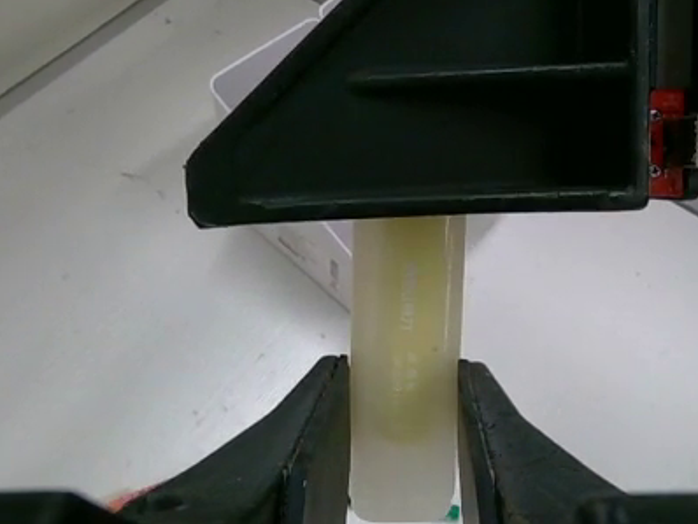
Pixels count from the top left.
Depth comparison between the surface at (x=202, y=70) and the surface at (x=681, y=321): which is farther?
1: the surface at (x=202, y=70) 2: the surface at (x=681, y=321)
1

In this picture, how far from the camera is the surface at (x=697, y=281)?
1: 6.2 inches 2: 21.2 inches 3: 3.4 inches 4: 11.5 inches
2

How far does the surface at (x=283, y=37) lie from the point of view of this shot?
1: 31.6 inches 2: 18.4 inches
2

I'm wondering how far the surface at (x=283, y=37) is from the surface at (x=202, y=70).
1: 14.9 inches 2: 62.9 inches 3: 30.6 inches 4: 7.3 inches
4

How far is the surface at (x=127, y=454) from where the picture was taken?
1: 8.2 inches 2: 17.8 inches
2

